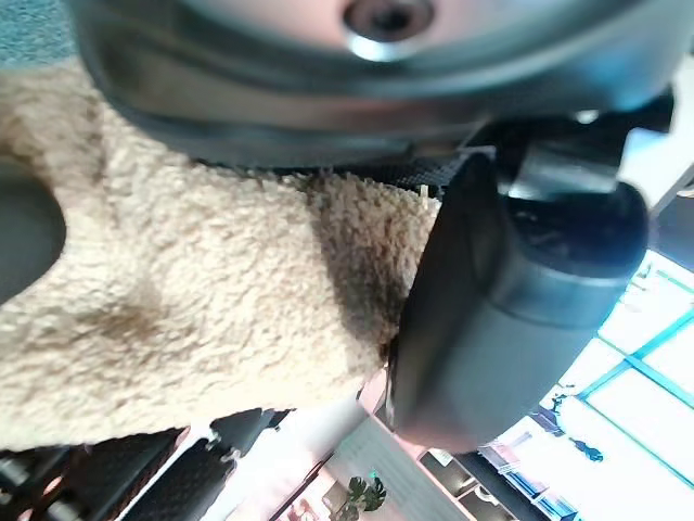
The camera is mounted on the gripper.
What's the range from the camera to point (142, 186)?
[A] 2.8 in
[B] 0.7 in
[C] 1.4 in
A
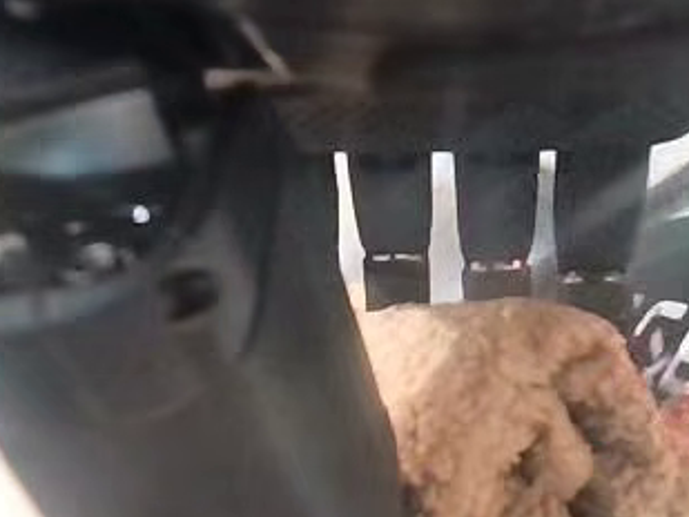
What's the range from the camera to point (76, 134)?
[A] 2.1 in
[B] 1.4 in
A
